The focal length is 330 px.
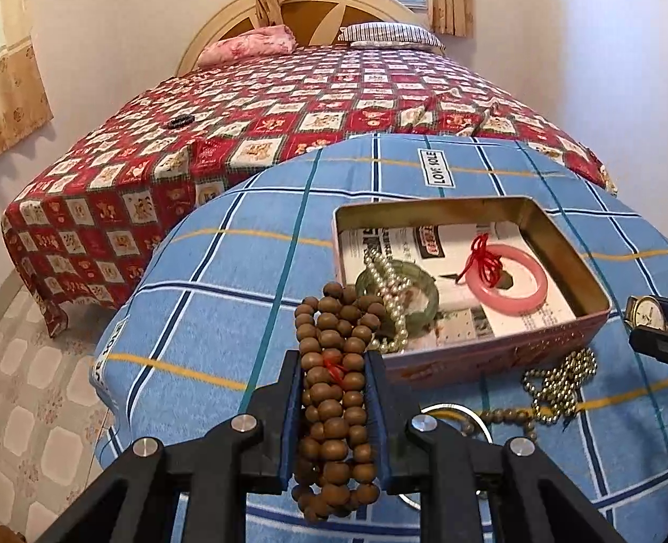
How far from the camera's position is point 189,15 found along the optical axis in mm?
1684

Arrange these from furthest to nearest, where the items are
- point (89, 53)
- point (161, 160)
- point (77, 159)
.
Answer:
point (89, 53) → point (77, 159) → point (161, 160)

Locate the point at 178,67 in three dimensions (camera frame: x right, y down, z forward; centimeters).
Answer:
(-119.0, -157.4, 196.3)

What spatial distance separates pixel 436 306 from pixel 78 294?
3.472ft

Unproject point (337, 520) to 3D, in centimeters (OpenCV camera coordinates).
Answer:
(0.2, 13.0, 13.5)

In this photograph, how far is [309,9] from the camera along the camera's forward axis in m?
1.718

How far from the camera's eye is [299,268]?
0.936 ft

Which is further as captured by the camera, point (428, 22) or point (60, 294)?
point (428, 22)

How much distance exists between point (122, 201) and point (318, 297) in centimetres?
54.7

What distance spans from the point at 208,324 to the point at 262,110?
22.85 inches

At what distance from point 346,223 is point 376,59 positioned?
1.408 metres

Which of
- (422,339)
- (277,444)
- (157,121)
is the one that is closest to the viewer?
(277,444)

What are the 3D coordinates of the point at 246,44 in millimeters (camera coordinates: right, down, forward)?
(-519, -1362, 1571)

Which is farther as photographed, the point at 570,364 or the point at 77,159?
the point at 77,159

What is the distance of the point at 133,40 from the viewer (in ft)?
5.730

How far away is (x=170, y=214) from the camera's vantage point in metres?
0.591

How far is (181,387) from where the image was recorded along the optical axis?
0.631 feet

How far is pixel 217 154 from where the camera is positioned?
0.531 metres

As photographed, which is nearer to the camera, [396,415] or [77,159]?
[396,415]

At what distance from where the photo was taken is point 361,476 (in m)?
0.087

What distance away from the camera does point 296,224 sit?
1.078 ft

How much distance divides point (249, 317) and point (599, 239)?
1.245ft

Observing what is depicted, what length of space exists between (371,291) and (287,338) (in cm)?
7.0
